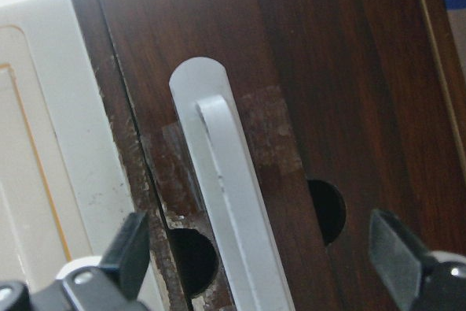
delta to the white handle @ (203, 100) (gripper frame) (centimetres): left 2.5; up 4.4; forward 2.3
